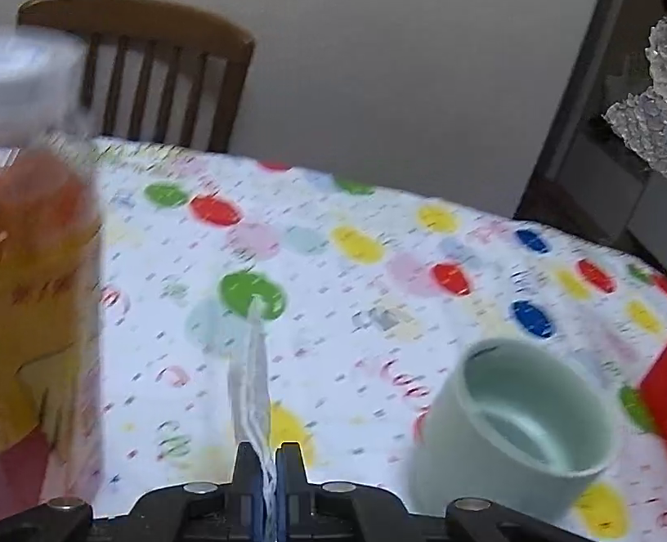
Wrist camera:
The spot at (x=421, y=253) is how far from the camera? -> 50.5 cm.
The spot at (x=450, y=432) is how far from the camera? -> 25.3 cm.
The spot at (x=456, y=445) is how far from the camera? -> 24.9 cm.
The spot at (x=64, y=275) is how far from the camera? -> 15.3 cm.
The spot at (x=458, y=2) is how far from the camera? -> 115.3 cm.
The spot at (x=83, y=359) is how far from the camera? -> 17.7 cm.
